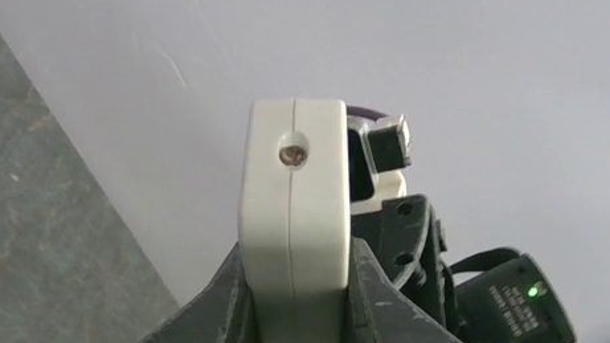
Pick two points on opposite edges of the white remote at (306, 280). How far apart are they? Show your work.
Real size ≈ 1.9 cm
Endpoints: (246, 280), (347, 280)
Size in pixels = 347 - 246 = 101 px
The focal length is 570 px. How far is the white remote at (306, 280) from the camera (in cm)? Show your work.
Distance from the camera = focal length * real size / size in pixels = 570 * 1.9 / 101 = 10.7 cm
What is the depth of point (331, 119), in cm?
11.2
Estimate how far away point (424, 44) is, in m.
0.74
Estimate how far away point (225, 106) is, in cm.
77.3
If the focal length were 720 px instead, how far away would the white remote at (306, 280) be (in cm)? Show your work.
Distance from the camera = focal length * real size / size in pixels = 720 * 1.9 / 101 = 13.5 cm
